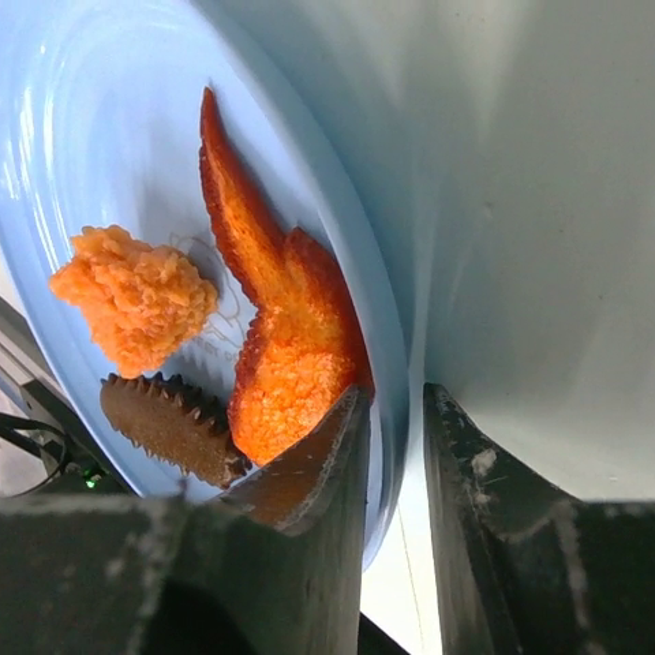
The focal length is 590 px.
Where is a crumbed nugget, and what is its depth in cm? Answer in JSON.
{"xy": [137, 292], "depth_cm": 16.2}
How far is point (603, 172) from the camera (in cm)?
10.2
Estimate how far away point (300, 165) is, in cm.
12.8
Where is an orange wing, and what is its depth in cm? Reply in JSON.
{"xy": [287, 328], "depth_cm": 14.5}
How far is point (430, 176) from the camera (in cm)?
12.5
